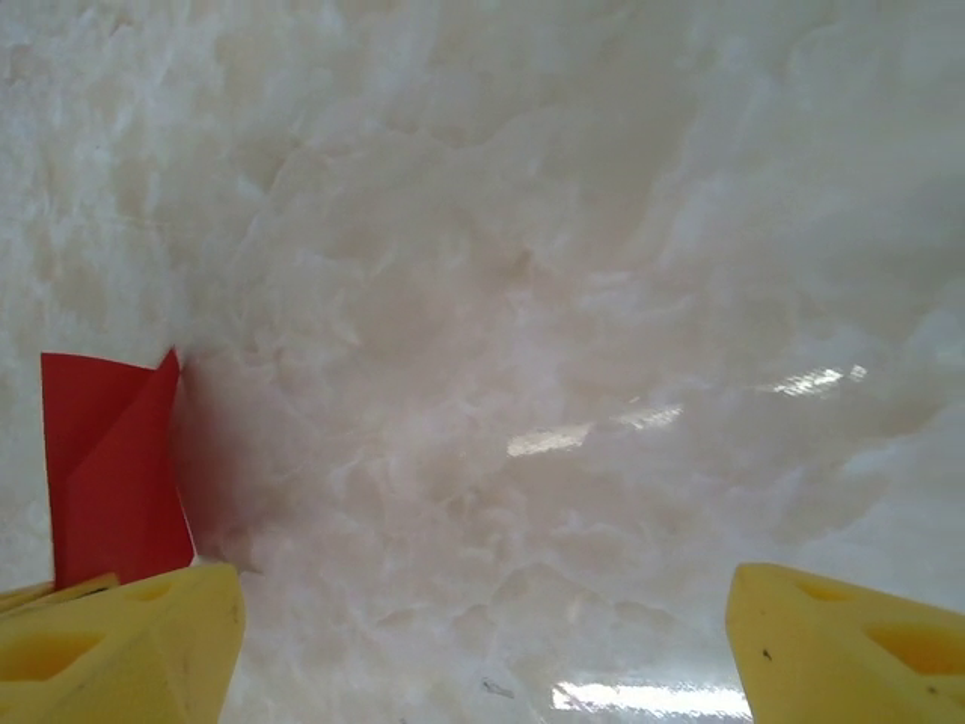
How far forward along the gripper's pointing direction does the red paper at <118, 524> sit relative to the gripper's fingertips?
0.135m
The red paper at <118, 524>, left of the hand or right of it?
left
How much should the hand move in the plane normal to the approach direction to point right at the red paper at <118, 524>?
left: 0.160m, down: 0.101m
